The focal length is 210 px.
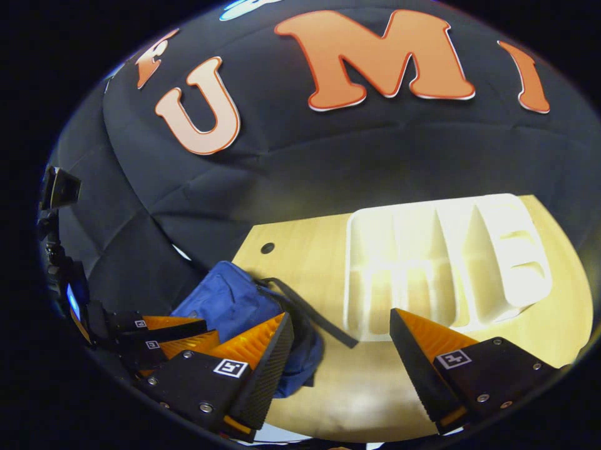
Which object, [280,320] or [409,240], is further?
[409,240]

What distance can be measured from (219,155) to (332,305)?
1.766 ft

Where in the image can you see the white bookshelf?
[449, 262]

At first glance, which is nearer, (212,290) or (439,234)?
(439,234)

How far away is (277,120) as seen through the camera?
398 millimetres

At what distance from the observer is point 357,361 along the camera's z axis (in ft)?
0.92

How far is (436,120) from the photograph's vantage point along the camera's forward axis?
0.29m

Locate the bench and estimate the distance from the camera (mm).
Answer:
(367, 375), 247 mm

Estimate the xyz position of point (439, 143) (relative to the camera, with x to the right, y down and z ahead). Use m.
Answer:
(0.297, -0.212, 0.329)

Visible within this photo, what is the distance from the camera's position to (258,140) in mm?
453

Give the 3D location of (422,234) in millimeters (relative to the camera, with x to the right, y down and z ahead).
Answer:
(238, 21, 342)

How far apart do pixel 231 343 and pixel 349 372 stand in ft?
1.03

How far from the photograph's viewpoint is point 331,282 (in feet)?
1.50

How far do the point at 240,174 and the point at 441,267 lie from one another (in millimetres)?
603

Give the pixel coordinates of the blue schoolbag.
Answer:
(229,299)

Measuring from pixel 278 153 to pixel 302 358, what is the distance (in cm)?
51.7

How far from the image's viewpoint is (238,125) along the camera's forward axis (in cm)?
42.4

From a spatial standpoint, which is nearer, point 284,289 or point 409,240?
point 409,240

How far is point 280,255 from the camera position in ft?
2.02

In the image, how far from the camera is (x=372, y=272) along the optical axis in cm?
42.3
